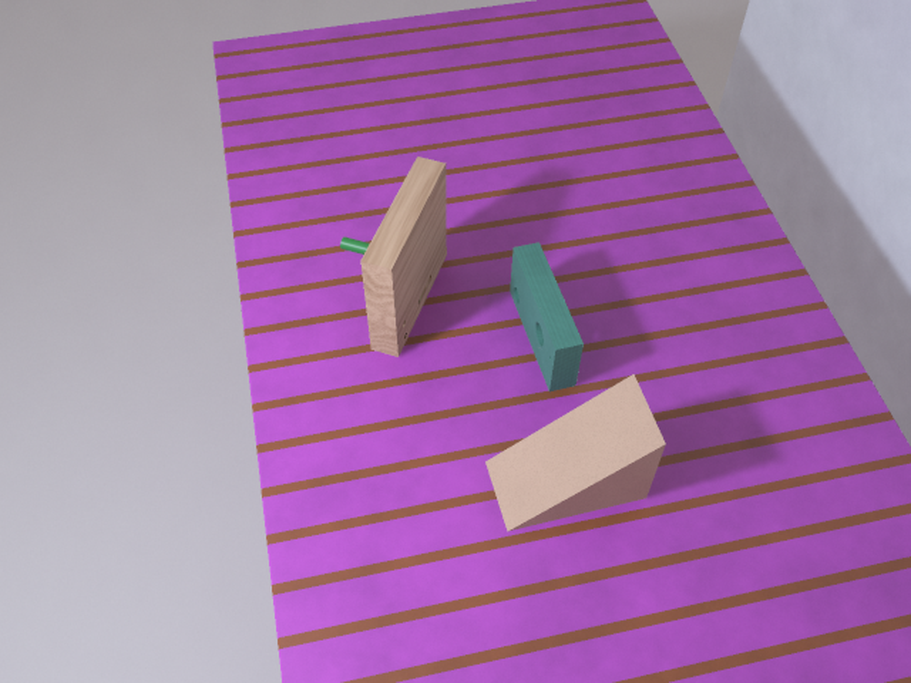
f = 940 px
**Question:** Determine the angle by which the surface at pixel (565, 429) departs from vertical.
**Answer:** 54°

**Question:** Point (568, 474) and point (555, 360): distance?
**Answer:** 4.7 in

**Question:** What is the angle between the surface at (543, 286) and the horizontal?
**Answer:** 0°

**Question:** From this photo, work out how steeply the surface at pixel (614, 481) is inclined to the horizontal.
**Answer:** 89°

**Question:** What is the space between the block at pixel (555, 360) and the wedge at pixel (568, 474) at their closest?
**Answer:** 2.4 in

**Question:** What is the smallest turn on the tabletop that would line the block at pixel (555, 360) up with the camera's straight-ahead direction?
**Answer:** 15°

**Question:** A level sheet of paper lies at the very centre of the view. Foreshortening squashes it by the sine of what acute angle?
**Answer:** 53°

